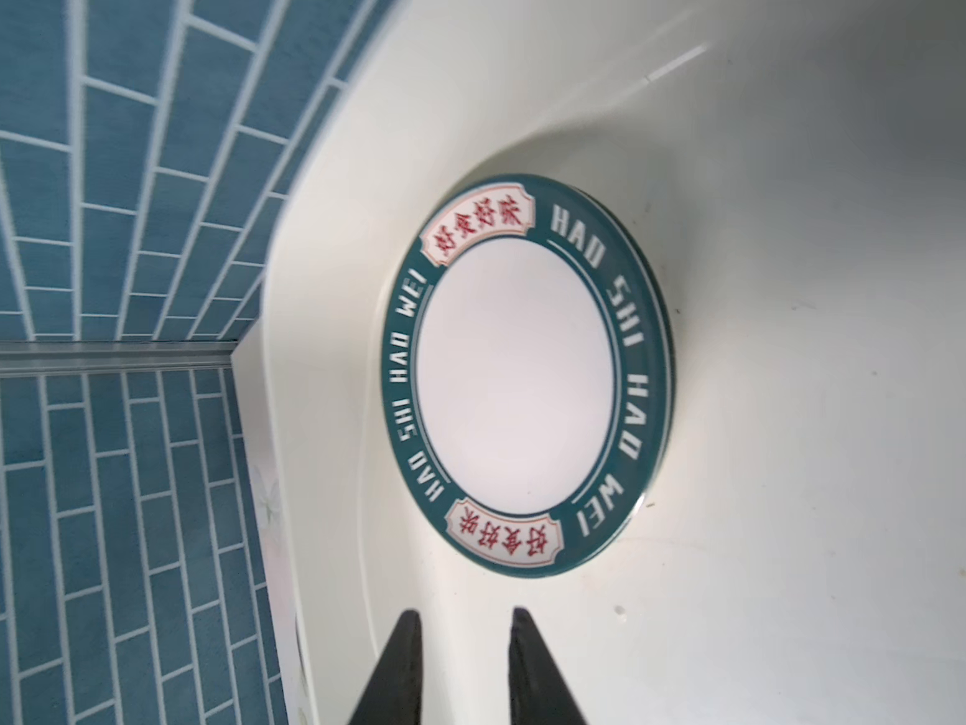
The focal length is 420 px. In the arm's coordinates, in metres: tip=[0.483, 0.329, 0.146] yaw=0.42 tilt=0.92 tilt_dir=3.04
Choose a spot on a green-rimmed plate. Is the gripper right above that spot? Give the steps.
Green-rimmed plate: at (517, 381)
Going straight down, the gripper lands at: (675, 505)
Gap right in the image ≈ -0.068 m
Gap up in the image ≈ 0.047 m
Image right, in the arm's axes = (cos(yaw), sin(yaw)) = (cos(0.42), sin(0.42)) = (0.913, 0.408)
Image up, in the arm's axes = (-sin(yaw), cos(yaw)) = (-0.408, 0.913)
Move = gap right × image right + gap up × image up = -0.068 × (0.913, 0.408) + 0.047 × (-0.408, 0.913) = (-0.081, 0.015) m
New position = tip + move = (0.483, 0.329) + (-0.081, 0.015) = (0.402, 0.344) m
Length of the move = √((-0.081)² + 0.015²) = 0.082 m
Lined up (within 0.02 m)? 0.082 ≥ 0.02, so no
